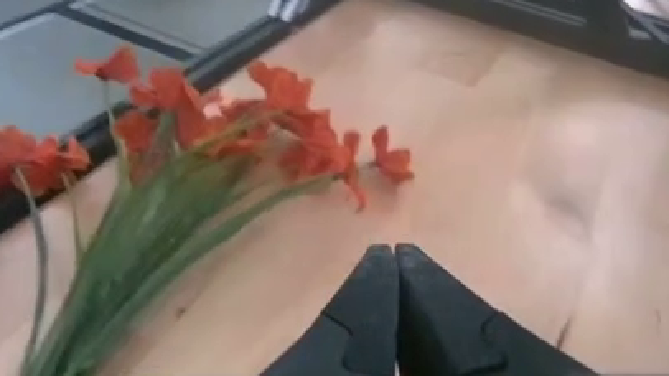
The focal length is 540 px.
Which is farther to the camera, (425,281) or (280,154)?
(280,154)

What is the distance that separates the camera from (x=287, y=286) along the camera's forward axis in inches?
8.86

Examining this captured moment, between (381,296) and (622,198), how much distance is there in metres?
0.256

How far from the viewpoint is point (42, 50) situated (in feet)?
5.963

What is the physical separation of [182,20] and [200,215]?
2.003 metres

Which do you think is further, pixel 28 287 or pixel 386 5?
pixel 386 5

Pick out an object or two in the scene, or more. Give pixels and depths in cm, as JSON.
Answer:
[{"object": "orange flower spray", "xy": [198, 139], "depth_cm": 24.6}]

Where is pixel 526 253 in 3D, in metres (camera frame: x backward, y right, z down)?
(-0.251, 0.091, 0.031)

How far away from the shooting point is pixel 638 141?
33.1cm

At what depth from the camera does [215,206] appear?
23.2cm

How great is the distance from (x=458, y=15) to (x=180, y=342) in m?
0.357

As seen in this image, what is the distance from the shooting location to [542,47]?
0.416 meters

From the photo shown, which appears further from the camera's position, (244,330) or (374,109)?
(374,109)

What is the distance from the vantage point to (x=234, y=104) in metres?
0.288

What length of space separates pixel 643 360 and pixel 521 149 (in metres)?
0.137

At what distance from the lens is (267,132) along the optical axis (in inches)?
10.08

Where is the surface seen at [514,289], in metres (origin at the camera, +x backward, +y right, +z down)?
(-0.234, 0.080, 0.045)

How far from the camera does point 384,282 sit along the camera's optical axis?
85mm
